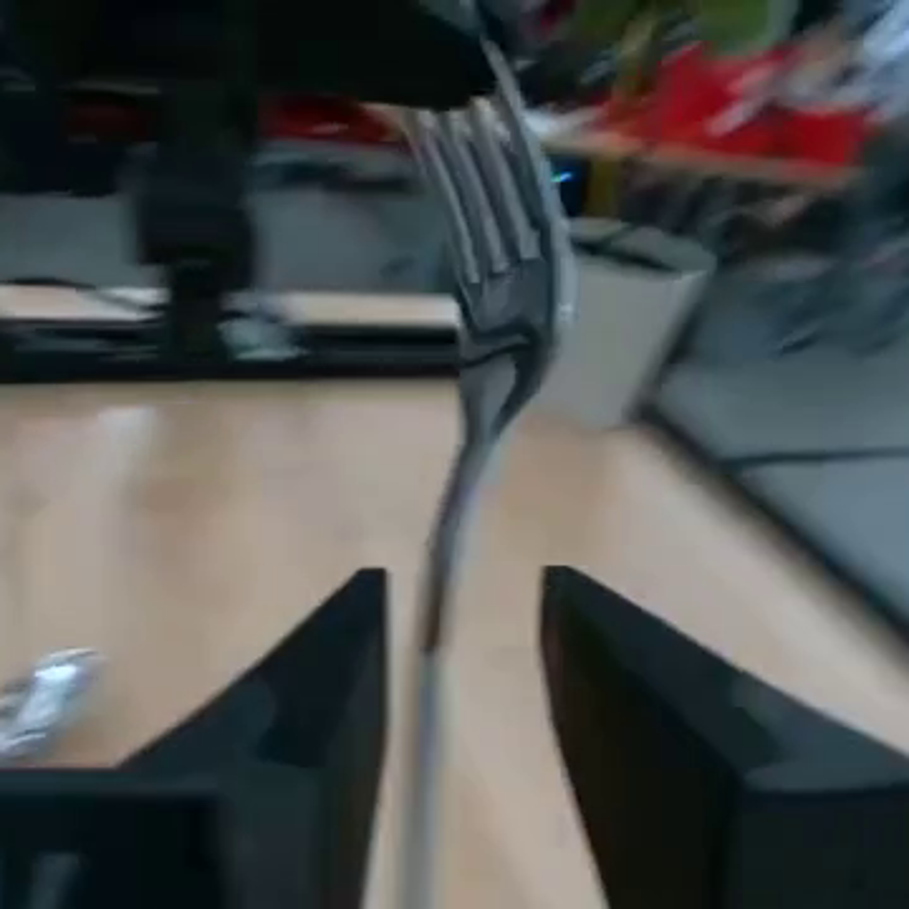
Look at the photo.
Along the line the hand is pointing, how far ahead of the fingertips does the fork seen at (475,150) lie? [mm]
27mm
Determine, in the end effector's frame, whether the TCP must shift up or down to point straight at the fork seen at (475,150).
up
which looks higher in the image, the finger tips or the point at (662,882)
the finger tips
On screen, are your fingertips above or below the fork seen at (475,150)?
below
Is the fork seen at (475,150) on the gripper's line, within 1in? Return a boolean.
false
